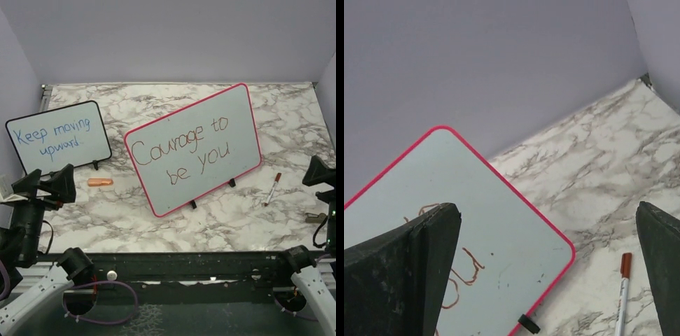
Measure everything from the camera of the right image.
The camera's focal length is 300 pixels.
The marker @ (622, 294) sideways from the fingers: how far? right 9.7 centimetres
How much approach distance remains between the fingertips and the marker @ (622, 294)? approx. 6.0 centimetres
